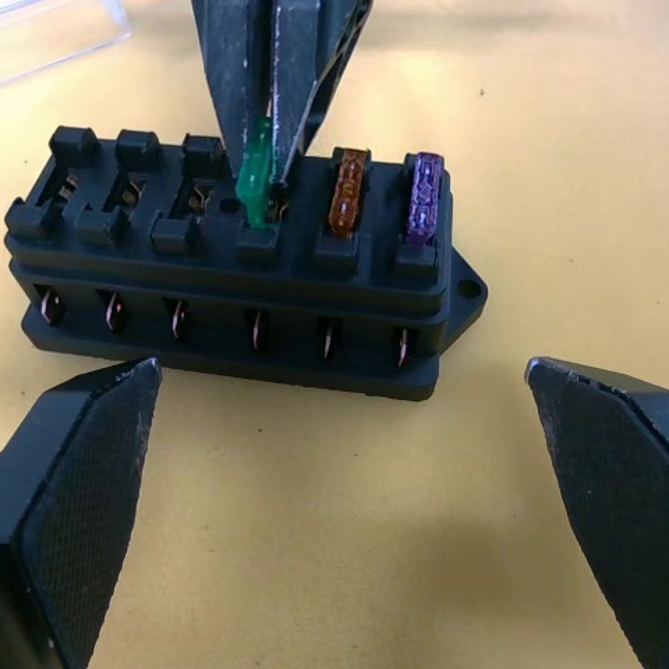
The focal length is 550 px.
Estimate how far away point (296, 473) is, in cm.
11.0
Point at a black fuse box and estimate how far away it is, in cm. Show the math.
Pixel: (140, 261)
Edge pixels: (8, 222), (486, 288)
Size in the image = √((486 - 8)² + (288 - 222)²) = 483 px
Actual size ≈ 9.9 cm
Distance from the camera = focal length × actual size / size in the image = 550 × 9.9 / 483 = 11.3 cm
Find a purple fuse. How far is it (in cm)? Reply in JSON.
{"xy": [427, 170], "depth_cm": 10.5}
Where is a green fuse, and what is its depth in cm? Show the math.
Pixel: (257, 156)
Edge pixels: (250, 226), (254, 131)
Size in the image = √((254 - 250)² + (226 - 131)²) = 95 px
Actual size ≈ 1.7 cm
Distance from the camera = focal length × actual size / size in the image = 550 × 1.7 / 95 = 9.8 cm
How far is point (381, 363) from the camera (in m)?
0.112
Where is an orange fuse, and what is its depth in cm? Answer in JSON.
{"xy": [346, 198], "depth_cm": 10.1}
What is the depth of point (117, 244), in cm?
10.8
